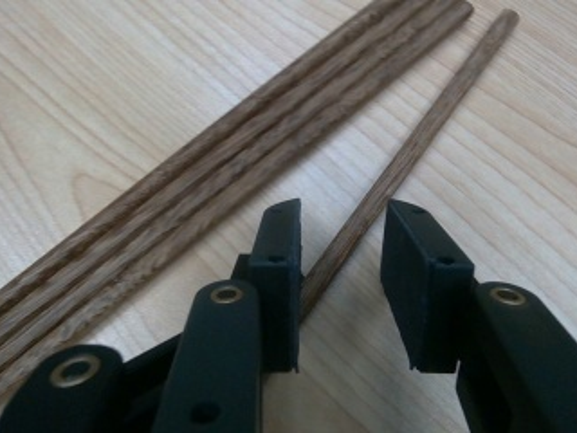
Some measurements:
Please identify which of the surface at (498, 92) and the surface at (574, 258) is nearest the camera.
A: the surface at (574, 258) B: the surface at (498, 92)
A: the surface at (574, 258)
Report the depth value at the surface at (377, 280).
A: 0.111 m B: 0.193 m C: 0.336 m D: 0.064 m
A: 0.111 m
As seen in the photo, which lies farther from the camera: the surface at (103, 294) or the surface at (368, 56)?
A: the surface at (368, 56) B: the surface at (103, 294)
A: the surface at (368, 56)
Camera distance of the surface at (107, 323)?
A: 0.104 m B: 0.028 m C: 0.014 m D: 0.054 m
A: 0.104 m
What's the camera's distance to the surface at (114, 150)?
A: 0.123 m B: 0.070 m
A: 0.123 m
